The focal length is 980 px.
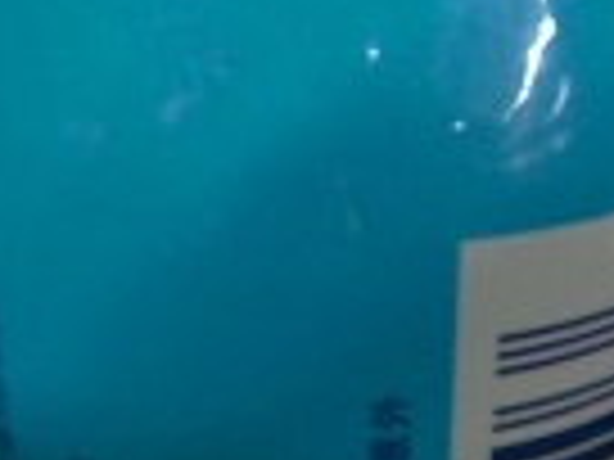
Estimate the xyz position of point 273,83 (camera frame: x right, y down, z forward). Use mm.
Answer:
(-2, -8, 55)

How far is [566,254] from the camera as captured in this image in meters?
0.06

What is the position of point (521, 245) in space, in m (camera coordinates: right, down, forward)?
(0.013, 0.001, 0.060)

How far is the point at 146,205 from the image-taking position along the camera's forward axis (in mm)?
58

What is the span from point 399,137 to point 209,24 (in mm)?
12

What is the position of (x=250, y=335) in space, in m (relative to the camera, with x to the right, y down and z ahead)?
(-0.004, 0.006, 0.060)

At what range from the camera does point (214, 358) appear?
61 mm

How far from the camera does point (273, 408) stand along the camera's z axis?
2.42 inches

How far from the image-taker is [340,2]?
5.3 cm

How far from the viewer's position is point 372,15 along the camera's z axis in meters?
0.05

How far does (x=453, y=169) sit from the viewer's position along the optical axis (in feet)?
0.19

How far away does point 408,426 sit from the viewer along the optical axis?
0.06 m

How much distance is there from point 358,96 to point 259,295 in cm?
1.3

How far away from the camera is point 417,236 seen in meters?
0.06
